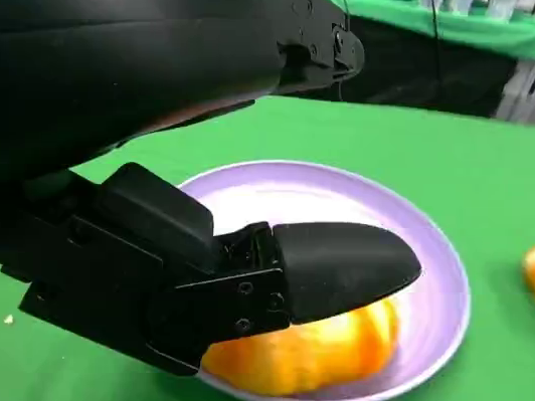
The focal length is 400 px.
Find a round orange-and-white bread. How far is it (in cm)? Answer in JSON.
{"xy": [313, 353], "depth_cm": 16.1}
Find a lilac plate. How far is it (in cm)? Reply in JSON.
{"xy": [293, 197], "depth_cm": 30.3}
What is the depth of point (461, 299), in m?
0.22
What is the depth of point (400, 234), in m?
0.28
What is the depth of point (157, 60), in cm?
6.5
